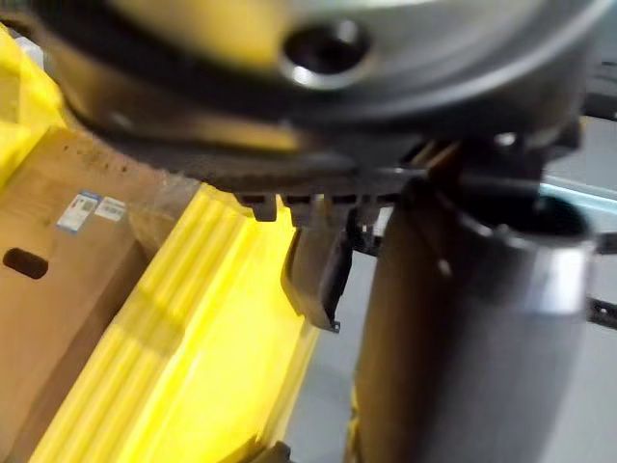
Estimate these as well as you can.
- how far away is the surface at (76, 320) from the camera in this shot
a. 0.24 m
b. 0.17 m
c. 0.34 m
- c
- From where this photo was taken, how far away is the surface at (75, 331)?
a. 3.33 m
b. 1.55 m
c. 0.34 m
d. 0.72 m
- c
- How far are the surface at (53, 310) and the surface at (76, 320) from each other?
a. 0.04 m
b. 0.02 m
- a
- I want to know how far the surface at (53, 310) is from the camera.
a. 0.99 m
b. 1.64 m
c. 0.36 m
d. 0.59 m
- c
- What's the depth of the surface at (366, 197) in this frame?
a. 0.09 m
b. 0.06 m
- a
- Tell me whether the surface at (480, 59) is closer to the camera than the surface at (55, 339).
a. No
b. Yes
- b
